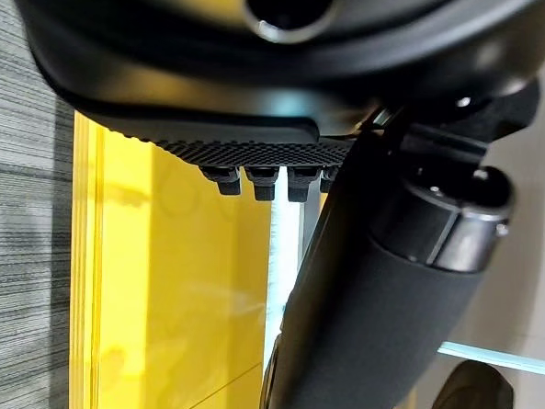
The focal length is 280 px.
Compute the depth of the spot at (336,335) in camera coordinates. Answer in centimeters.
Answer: around 6.1 centimeters
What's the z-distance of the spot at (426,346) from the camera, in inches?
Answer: around 2.2 inches
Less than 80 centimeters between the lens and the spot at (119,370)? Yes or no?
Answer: yes
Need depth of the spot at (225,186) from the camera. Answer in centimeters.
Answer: around 15.4 centimeters
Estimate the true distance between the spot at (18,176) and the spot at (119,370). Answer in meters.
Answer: around 0.379 meters
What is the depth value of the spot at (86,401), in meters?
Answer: around 0.398 meters
